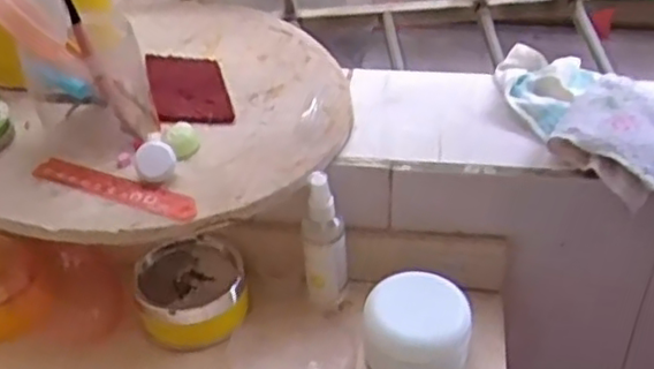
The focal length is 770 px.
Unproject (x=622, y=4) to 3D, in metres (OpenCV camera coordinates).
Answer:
(0.385, -0.235, 0.994)

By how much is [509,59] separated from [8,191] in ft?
1.610

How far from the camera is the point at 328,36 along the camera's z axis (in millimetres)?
1007

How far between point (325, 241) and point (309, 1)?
382 millimetres

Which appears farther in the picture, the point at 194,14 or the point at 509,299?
the point at 194,14

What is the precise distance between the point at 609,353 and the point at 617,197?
0.738 ft

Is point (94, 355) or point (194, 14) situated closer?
point (94, 355)

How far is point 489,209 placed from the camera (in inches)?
27.09

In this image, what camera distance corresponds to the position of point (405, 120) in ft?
2.395

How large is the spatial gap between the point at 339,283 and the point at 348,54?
412 millimetres

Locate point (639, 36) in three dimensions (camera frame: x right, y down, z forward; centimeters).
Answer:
(41.9, -19.8, 101.9)

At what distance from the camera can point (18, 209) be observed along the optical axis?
2.090 ft

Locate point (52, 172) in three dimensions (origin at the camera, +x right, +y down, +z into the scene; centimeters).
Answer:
(-23.5, -1.0, 66.5)

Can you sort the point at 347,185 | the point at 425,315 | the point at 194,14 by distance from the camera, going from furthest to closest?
the point at 194,14 → the point at 347,185 → the point at 425,315

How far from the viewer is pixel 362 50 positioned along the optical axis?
101.9 cm

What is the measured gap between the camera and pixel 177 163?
2.174 feet

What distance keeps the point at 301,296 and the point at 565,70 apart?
1.109ft

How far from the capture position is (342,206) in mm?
705

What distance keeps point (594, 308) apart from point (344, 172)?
299 millimetres

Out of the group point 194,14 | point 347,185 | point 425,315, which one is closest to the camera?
point 425,315

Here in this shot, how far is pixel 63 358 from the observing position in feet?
2.261

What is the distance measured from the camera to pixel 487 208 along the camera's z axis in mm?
688

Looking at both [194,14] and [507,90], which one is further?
[194,14]
